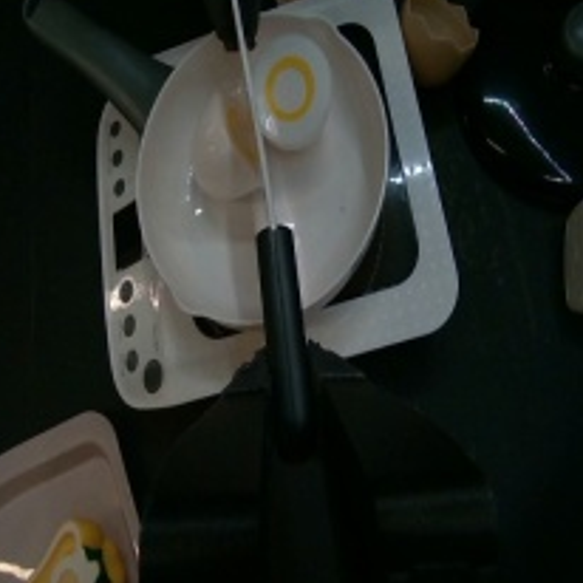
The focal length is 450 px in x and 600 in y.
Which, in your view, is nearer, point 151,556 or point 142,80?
point 151,556

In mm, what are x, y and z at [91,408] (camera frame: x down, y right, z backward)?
(49, -112, -242)

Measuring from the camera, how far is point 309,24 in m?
0.205

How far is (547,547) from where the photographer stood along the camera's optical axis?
0.199m

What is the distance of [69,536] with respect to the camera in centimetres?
21.0

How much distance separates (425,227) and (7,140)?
0.275 m

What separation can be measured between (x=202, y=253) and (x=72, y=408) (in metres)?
0.110

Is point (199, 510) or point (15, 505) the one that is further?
point (15, 505)

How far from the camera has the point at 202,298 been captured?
191mm

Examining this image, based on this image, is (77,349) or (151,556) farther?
(77,349)

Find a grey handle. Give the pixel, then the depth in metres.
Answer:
[94, 49], 0.215 metres

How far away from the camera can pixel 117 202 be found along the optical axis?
0.785 ft

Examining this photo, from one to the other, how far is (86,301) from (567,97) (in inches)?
10.84

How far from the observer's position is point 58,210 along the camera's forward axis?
27.5 cm

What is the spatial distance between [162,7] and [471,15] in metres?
0.192

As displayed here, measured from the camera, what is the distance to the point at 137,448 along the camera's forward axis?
0.775ft

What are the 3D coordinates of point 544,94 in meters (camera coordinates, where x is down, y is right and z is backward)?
(-0.076, 0.131, -0.238)

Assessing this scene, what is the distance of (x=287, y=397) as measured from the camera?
0.117 m
